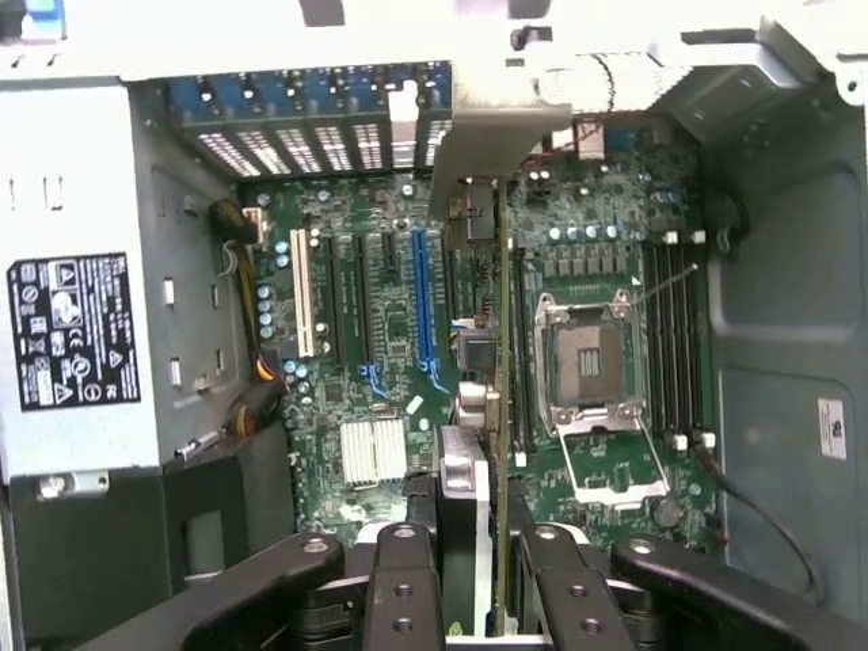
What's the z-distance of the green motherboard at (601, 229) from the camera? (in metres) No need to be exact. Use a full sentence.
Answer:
Along the camera's viewing axis, the green motherboard at (601, 229) is 0.38 m out.
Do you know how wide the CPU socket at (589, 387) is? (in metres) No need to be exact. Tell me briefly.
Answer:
Edge to edge, the CPU socket at (589, 387) spans 0.07 m.
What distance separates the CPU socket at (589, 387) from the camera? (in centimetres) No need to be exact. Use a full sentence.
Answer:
Looking through the camera, the CPU socket at (589, 387) is about 38 cm away.
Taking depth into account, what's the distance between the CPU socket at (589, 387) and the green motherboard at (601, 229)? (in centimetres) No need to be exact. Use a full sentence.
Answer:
Measured in 3D, the distance from the CPU socket at (589, 387) to the green motherboard at (601, 229) is 11 cm.
